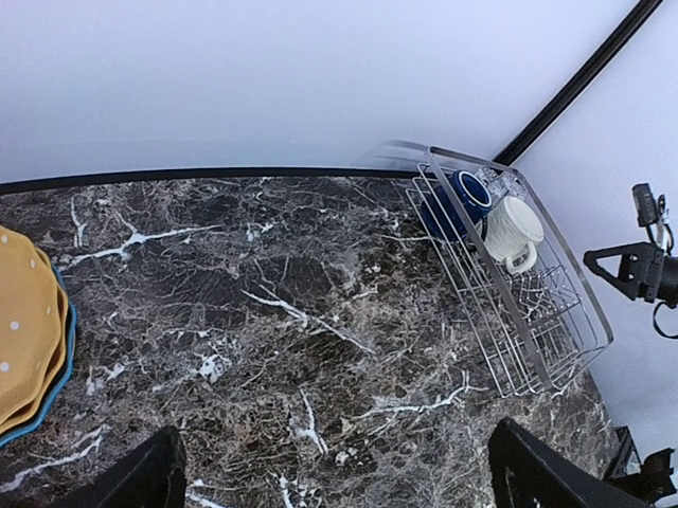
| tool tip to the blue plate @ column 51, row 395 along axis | 7.8 cm |
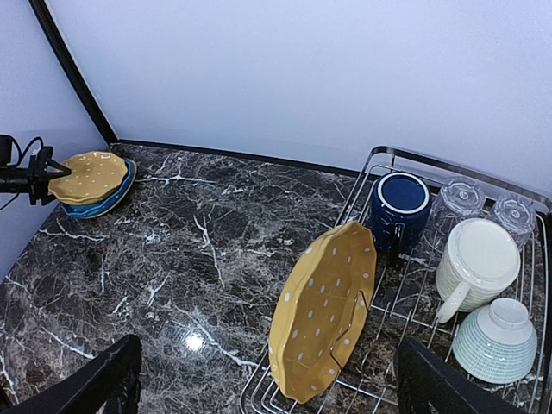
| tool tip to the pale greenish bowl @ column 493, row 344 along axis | 7.7 cm |
